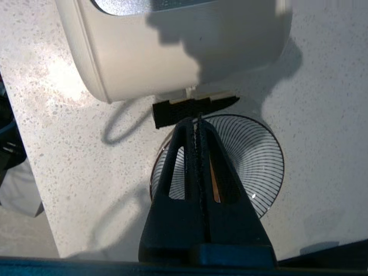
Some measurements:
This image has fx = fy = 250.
Question: The black lever at <194, 108> and point <249, 98>: which one is nearer to the camera?
Answer: The black lever at <194, 108>.

Question: What's the range from the camera to point <335, 265>?
Answer: 47.6cm.

Question: Give the depth of point <142, 148> relative to the camera.
Answer: 31.7cm.

Question: what depth is point <180, 62> at
Answer: 13.3cm.

